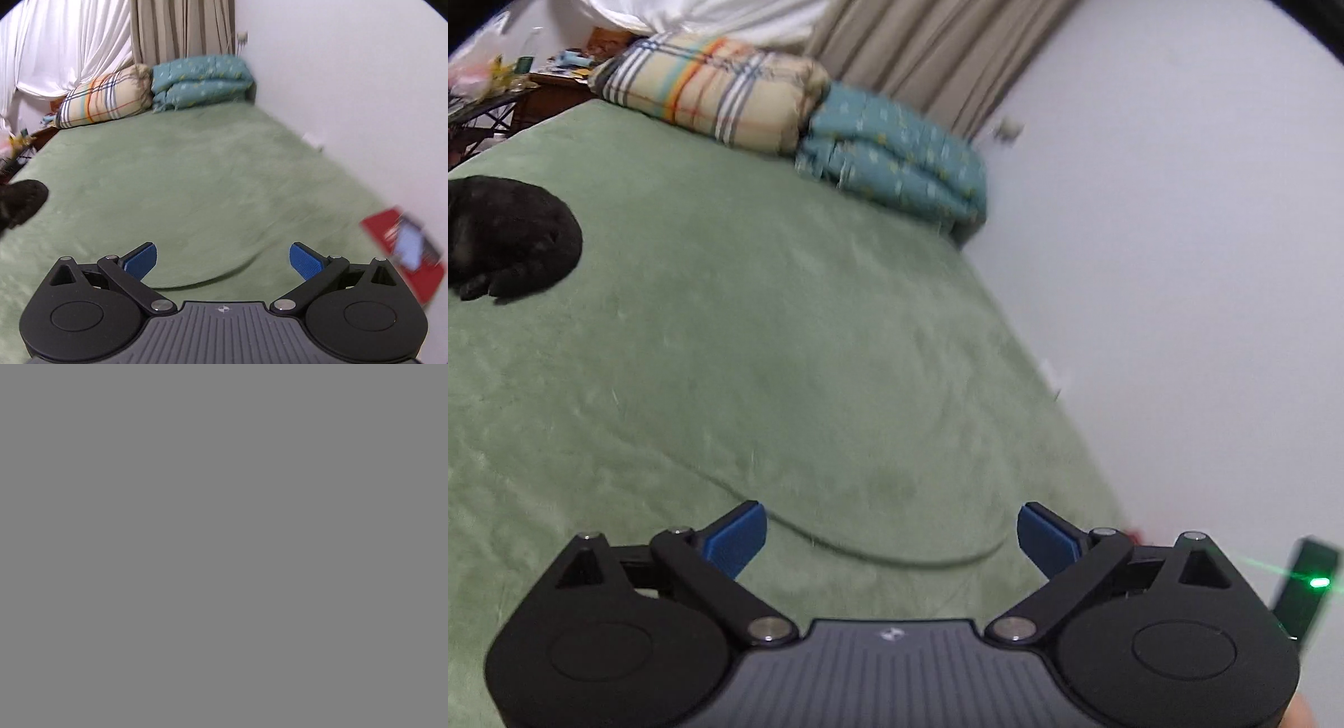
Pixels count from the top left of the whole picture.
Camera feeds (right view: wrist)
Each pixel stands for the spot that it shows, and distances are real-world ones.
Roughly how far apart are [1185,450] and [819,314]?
72.6cm

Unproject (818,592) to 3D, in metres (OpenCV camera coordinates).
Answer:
(-0.061, 0.155, 0.317)

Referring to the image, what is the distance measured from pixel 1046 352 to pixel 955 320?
0.33m

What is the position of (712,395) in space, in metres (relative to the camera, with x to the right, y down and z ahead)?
(-0.180, -0.009, 0.391)

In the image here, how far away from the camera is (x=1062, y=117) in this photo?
1120 millimetres

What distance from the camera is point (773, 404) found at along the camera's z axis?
1.414 feet

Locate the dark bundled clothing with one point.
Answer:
[509, 236]

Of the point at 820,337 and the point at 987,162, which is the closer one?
the point at 820,337

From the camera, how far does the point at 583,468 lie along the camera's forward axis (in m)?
0.27

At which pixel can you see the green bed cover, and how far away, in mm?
[740, 347], 459 mm

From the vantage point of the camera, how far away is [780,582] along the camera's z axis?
30.5cm

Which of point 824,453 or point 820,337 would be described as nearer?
point 824,453

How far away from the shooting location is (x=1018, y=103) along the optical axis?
4.401ft

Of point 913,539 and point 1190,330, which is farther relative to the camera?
point 1190,330

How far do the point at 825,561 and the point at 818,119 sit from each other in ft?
4.43

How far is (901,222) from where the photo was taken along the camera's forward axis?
122.8 centimetres

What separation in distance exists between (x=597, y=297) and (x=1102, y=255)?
1.08 meters

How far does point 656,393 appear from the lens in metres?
0.35

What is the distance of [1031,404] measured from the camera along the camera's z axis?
78.5 centimetres
